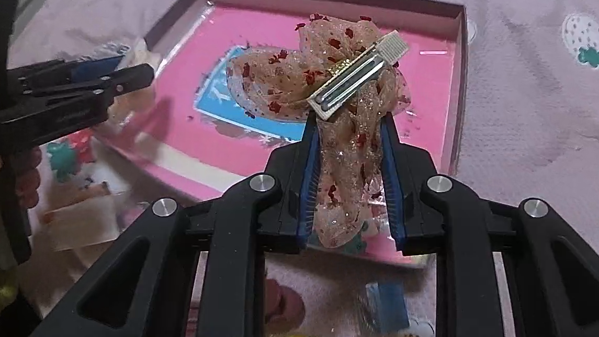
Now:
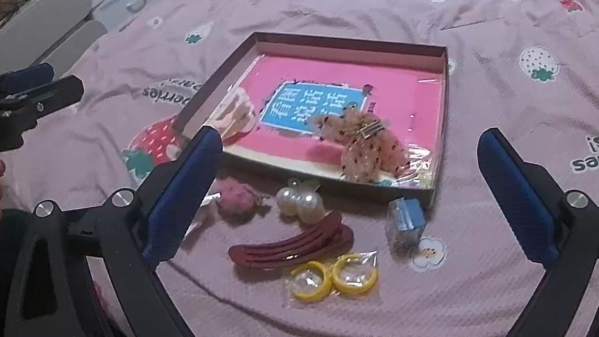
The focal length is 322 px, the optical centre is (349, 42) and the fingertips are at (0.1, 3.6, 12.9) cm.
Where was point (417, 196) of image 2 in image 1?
[398, 278]
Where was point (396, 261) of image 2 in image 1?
out of view
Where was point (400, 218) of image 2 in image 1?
[370, 311]
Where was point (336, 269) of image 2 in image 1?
out of view
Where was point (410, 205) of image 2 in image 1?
[387, 292]
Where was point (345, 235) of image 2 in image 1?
[289, 312]
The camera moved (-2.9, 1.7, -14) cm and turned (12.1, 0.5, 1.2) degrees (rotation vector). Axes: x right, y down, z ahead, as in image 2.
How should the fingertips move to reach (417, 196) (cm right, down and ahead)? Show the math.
Same point in image 1: (398, 278)
Lens distortion: too large to triangulate
Depth by eye ≈ 25.6 cm
Right of the camera ≈ 6.0 cm
Down from the camera ≈ 13.6 cm
Offset = (right, down, depth) - fingertips = (6.0, 13.6, 25.6) - (0.1, 3.6, 12.9) = (5.9, 10.0, 12.7) cm
Would closing now pinch that exact spot? no
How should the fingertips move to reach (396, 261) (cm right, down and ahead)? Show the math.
Same point in image 1: out of view, so can't triangulate
Depth by eye ≈ 22.5 cm
Right of the camera ≈ 4.0 cm
Down from the camera ≈ 18.6 cm
Offset = (right, down, depth) - fingertips = (4.0, 18.6, 22.5) - (0.1, 3.6, 12.9) = (3.9, 15.0, 9.6) cm
Would closing now pinch that exact spot? no
